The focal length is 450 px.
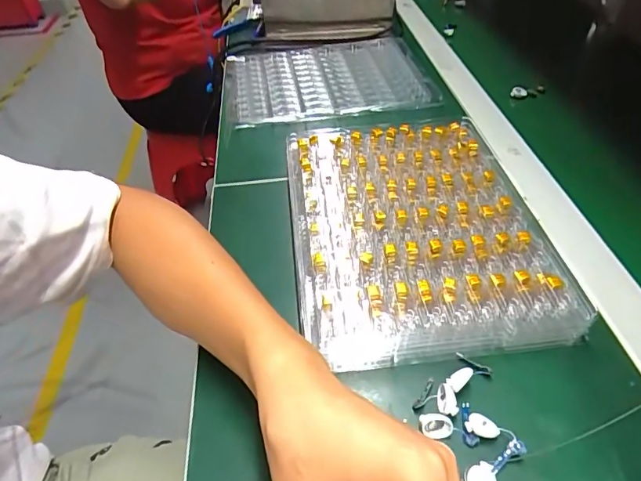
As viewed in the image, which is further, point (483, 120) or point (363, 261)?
point (483, 120)

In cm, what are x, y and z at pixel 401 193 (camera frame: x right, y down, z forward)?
(7.3, -4.3, 40.9)

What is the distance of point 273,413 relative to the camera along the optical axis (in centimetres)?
21.9

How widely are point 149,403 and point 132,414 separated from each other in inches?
0.93

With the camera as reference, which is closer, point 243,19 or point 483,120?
point 483,120

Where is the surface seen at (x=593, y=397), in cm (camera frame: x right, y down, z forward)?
(17.5, 10.1, 28.9)

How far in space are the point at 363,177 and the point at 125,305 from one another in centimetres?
34.7

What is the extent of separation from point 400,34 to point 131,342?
591 mm

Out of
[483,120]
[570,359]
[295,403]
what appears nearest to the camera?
[295,403]

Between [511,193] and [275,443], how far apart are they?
0.293 m

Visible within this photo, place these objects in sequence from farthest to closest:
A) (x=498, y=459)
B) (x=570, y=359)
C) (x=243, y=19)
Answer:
(x=243, y=19) > (x=570, y=359) > (x=498, y=459)

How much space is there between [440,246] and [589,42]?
73.0 centimetres

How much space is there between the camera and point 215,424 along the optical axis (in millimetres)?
286

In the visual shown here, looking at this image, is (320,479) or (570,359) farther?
(570,359)

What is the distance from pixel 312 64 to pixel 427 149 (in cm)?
26.7

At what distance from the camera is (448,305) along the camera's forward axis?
12.23 inches

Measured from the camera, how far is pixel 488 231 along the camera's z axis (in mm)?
361

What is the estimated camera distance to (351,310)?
316 millimetres

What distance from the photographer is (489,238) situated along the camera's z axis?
355 mm

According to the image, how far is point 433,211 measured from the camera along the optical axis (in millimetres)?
381

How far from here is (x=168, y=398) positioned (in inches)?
22.59

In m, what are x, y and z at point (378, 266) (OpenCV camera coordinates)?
(0.044, 0.020, 0.341)

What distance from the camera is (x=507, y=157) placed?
0.490m
